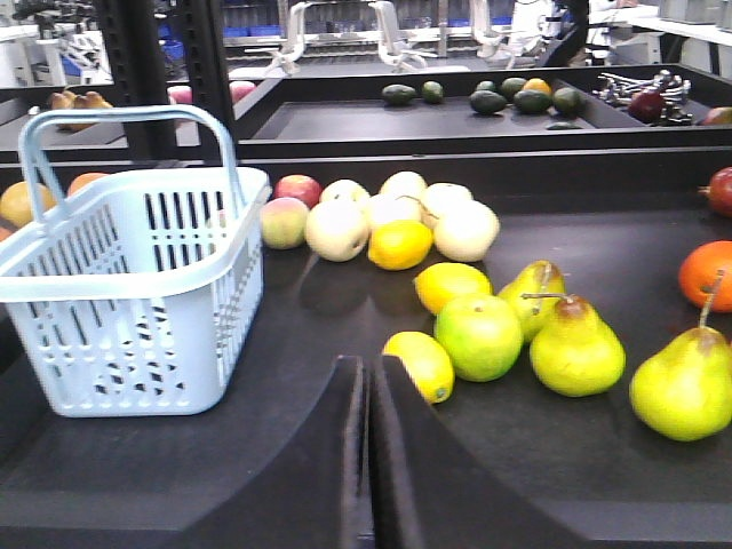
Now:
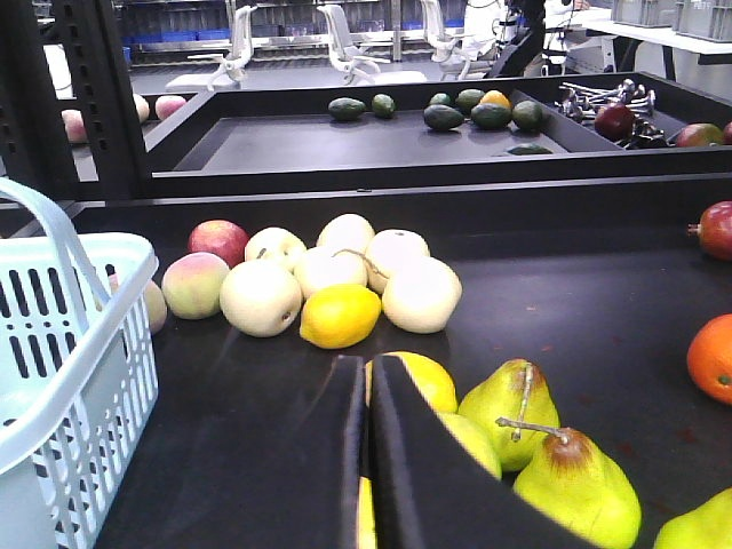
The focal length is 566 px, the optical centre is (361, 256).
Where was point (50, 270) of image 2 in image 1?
[190, 193]
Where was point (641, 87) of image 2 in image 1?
[677, 77]
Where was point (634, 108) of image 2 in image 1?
[668, 96]
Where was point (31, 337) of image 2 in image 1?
[170, 246]
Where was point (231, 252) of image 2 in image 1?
[309, 199]
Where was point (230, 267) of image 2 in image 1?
[310, 208]
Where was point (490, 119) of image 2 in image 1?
[531, 103]
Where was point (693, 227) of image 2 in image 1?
[703, 188]
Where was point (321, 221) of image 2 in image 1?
[383, 177]
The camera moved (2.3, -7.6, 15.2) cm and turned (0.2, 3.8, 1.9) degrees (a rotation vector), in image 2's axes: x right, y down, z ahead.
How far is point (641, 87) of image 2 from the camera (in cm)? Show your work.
In image 1: (677, 77)
Lens distortion: small
Corrected for the turn = (677, 77) rotated by (-0.2, -3.8, -1.9) degrees = (623, 76)
Disparity in x = 623 - 641 = -18 px
Pixels from centre = 623 - 361 = 262 px
Depth = (focal length * move right - pixels from centre * move ahead) / disparity = (566 * 2.3 - 262 * 15.2) / (-18) = (1301.8 - 3982.4) / (-18) = -2680.6 / (-18) = 148.9 cm
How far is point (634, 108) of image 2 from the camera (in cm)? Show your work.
In image 1: (668, 96)
Lens distortion: small
Corrected for the turn = (668, 96) rotated by (-0.2, -3.8, -1.9) degrees = (616, 94)
Disparity in x = 616 - 634 = -18 px
Pixels from centre = 616 - 361 = 255 px
Depth = (focal length * move right - pixels from centre * move ahead) / disparity = (566 * 2.3 - 255 * 15.2) / (-18) = (1301.8 - 3876) / (-18) = -2574.2 / (-18) = 143.0 cm
